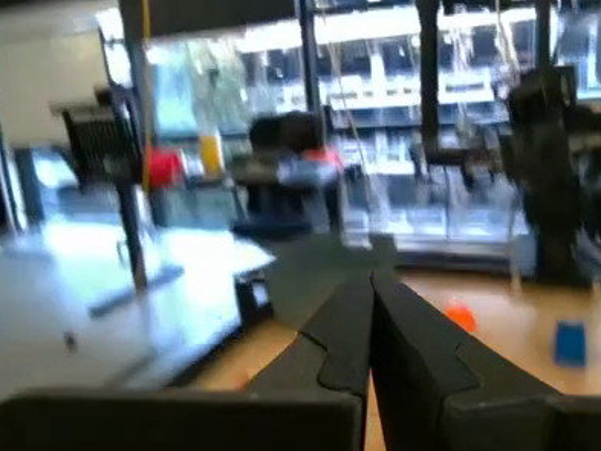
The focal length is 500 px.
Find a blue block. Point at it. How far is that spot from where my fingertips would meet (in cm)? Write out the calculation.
Where the fingertips would meet: at (370, 295), depth ≈ 11.0 cm
Blue block: at (569, 335), depth ≈ 52.5 cm
Ahead = object depth - fingertip depth = 52.5 - 11.0 = 41.5 cm
Right of the fingertips ≈ 25.2 cm
Down from the fingertips ≈ 11.7 cm
Straight-line distance = √(ahead² + right² + down²) = √(41.5² + 25.2² + 11.7²) = 49.9 cm
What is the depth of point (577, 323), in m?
0.538
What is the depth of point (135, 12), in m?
3.495
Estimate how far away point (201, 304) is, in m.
3.228
